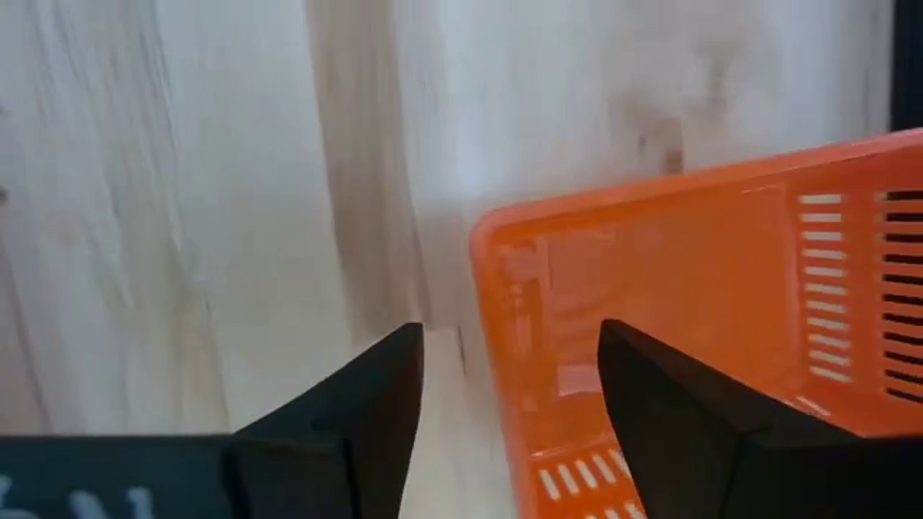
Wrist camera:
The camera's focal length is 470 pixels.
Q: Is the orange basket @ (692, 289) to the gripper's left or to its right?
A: right
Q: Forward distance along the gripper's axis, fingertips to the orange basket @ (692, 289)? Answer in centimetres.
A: 6.9
